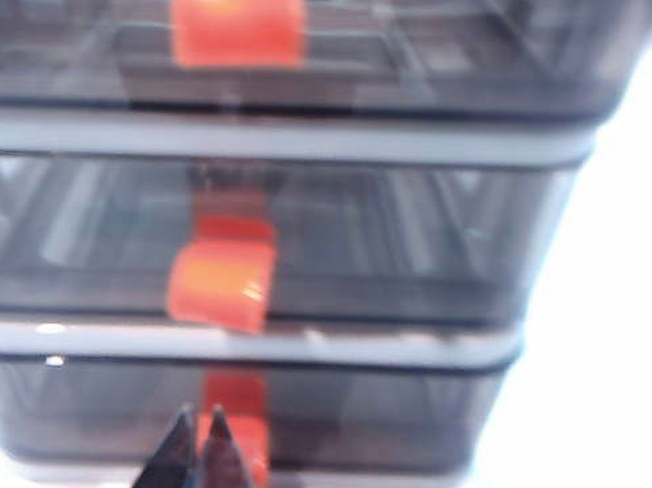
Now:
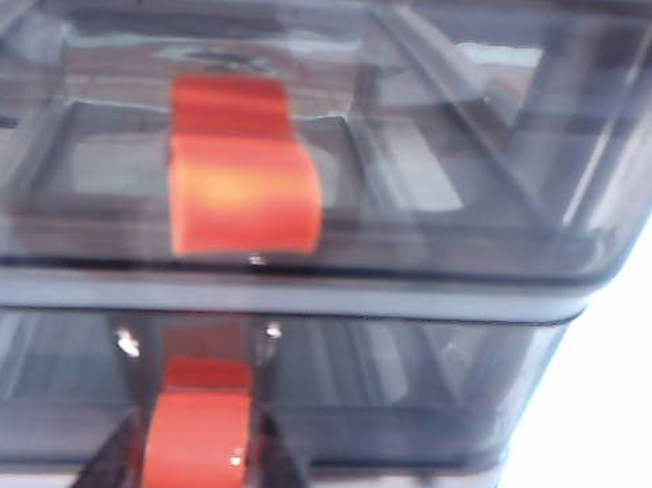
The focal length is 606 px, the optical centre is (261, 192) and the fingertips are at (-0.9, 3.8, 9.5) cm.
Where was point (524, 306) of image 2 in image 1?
[528, 148]
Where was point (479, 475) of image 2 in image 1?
[499, 336]
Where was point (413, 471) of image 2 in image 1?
[434, 331]
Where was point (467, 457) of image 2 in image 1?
[486, 317]
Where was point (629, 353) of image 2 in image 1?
out of view
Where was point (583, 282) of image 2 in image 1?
[584, 120]
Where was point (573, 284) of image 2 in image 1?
[575, 121]
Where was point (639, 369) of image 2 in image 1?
out of view
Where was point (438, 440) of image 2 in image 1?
[458, 302]
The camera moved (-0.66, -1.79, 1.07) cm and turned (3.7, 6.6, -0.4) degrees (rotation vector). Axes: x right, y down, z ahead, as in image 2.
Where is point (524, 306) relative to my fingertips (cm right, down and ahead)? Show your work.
In image 1: (528, 148)
Lens distortion: small
Corrected for the turn = (528, 148) rotated by (-3.7, -6.6, 0.4) degrees = (448, 190)
Shift in y = 190 - 306 = -116 px
Pixels from centre = 190 - 192 = -2 px
Depth = (focal length × move down - pixels from centre × move ahead) / shift = (606 × (-1.79) - (-2) × 1.07) / (-116) = (-1084.74 - (-2.14)) / (-116) = -1082.6 / (-116) = 9.3 cm
Right of the camera = (x - centre x) × depth / focal length = (524 - 261) × 9.3 / 606 = 4.0 cm
Down from the camera = (y - centre y) × depth / focal length = (306 - 192) × 9.3 / 606 = 1.7 cm
From the fingertips = (right, down, depth) - fingertips = (4.0, 1.7, 9.3) - (-0.9, 3.8, 9.5) = (4.9, -2.1, -0.2) cm
Between the fingers? no
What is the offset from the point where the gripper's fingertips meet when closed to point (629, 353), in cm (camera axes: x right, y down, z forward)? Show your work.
In image 1: out of view, so can't triangulate
Depth by eye ≈ 23.5 cm
Right of the camera = (x - centre x) × depth / focal length = (629 - 261) × 23.5 / 606 = 14.3 cm
Down from the camera = (y - centre y) × depth / focal length = (353 - 192) × 23.5 / 606 = 6.2 cm
From the fingertips = (right, down, depth) - fingertips = (14.3, 6.2, 23.5) - (-0.9, 3.8, 9.5) = (15.2, 2.4, 14.0) cm
Between the fingers? no
